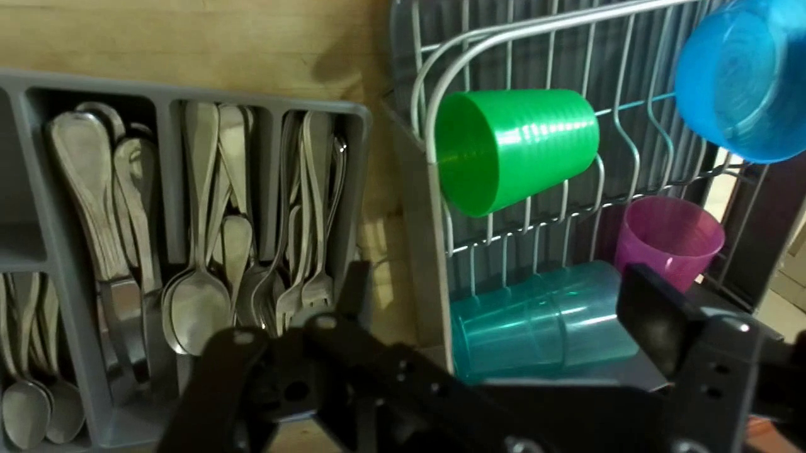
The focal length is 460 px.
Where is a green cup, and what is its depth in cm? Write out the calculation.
Position in the image: (519, 148)
Opposite edges: (512, 90), (522, 200)
Span in pixels = sqrt((522 - 512)^2 + (200 - 90)^2) = 110 px
Real span ≈ 6.5 cm
Depth = focal length * real span / span in pixels = 460 * 6.5 / 110 = 27.2 cm
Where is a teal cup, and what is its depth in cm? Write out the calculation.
Position in the image: (544, 323)
Opposite edges: (529, 276), (548, 368)
Span in pixels = sqrt((548 - 529)^2 + (368 - 276)^2) = 94 px
Real span ≈ 8.0 cm
Depth = focal length * real span / span in pixels = 460 * 8.0 / 94 = 39.1 cm
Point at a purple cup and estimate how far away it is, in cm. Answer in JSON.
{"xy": [670, 236], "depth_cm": 41.4}
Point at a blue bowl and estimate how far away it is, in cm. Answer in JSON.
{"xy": [743, 81], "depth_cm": 35.9}
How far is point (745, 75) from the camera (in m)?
0.36
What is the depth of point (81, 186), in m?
0.27
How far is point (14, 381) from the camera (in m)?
0.33
